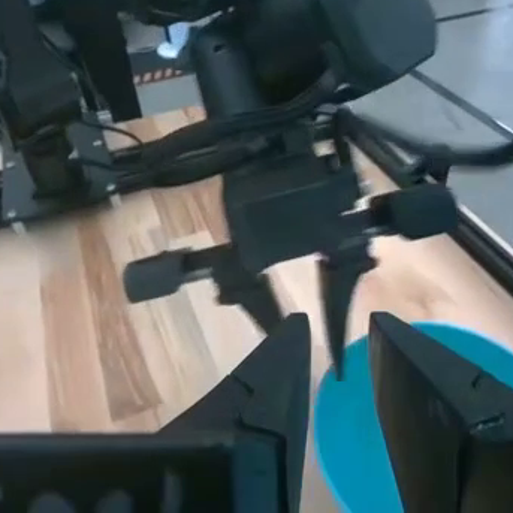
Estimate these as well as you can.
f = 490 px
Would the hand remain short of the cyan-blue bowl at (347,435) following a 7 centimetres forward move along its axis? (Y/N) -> Y
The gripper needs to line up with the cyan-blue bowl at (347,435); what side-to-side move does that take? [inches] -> 1.0 inches right
